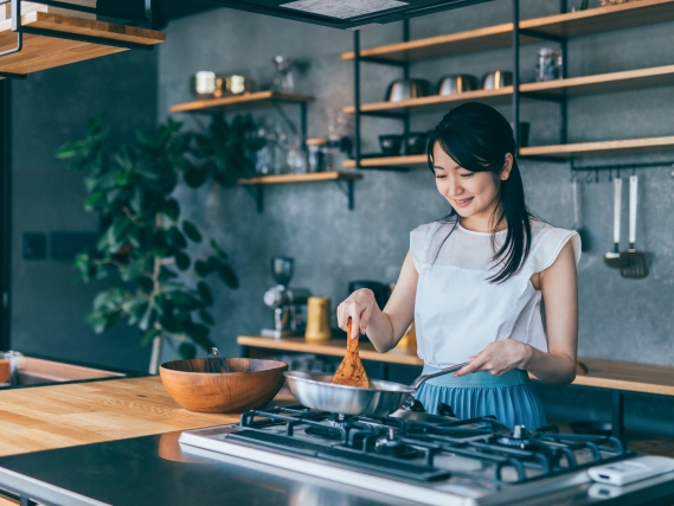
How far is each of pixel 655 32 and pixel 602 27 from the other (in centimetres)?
21

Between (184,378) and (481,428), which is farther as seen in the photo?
(184,378)

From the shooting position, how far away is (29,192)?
528 centimetres

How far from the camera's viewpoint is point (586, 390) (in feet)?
11.6

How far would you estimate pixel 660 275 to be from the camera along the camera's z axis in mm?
3582

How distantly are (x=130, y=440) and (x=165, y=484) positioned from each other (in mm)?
349

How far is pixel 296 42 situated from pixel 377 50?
981mm

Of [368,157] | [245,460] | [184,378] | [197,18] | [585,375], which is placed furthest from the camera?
[197,18]

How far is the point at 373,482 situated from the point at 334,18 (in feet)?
3.68

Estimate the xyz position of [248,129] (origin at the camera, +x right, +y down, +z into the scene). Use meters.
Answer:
(-0.51, -0.71, 5.17)

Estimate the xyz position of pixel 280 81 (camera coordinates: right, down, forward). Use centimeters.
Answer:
(-32, -97, 506)

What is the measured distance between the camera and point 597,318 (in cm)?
379

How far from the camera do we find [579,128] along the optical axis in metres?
3.83

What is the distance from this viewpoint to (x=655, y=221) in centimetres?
359

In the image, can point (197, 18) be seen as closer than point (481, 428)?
No

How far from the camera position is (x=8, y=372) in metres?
3.05

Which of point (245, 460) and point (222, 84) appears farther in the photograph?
point (222, 84)

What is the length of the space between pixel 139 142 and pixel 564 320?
429 centimetres

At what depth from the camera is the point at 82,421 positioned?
1.91 metres

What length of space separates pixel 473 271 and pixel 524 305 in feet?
0.47

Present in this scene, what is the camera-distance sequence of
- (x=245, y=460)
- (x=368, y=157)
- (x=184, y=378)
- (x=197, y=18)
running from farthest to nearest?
(x=197, y=18), (x=368, y=157), (x=184, y=378), (x=245, y=460)

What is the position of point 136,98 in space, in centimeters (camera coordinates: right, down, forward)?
(-130, -100, 583)

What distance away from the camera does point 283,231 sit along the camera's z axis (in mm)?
5188
